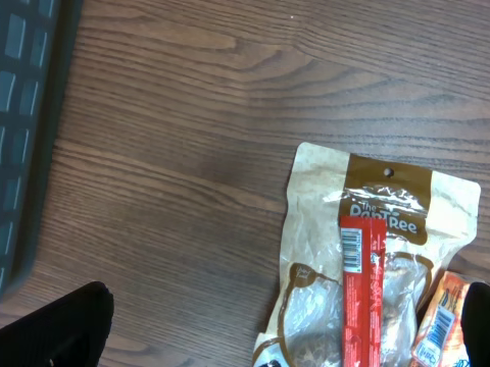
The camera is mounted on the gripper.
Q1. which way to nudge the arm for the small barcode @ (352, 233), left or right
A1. The answer is right.

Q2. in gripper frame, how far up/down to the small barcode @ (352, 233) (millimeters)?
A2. You'd move 71 millimeters down.

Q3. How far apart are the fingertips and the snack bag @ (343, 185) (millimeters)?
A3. Close to 180 millimeters.

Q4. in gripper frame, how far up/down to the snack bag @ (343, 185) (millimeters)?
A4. It's 45 millimeters down.

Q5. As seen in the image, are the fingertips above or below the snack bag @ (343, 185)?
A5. In the image, the fingertips are below the snack bag @ (343, 185).

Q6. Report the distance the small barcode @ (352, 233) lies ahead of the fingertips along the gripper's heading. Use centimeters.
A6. Roughly 13.6 centimeters ahead of the tips.

